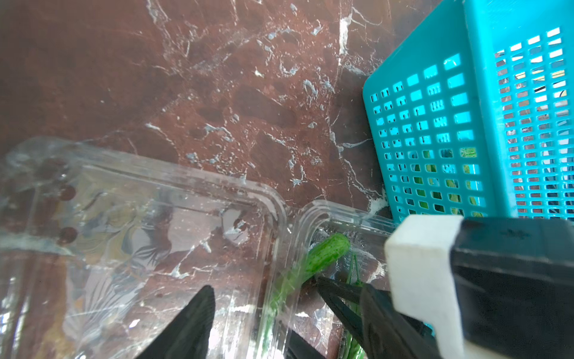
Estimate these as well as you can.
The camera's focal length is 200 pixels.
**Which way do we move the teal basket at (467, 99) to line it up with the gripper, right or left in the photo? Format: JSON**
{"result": "left"}

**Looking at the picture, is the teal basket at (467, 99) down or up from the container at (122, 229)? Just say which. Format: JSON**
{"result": "up"}

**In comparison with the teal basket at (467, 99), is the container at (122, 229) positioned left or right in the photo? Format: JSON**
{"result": "left"}

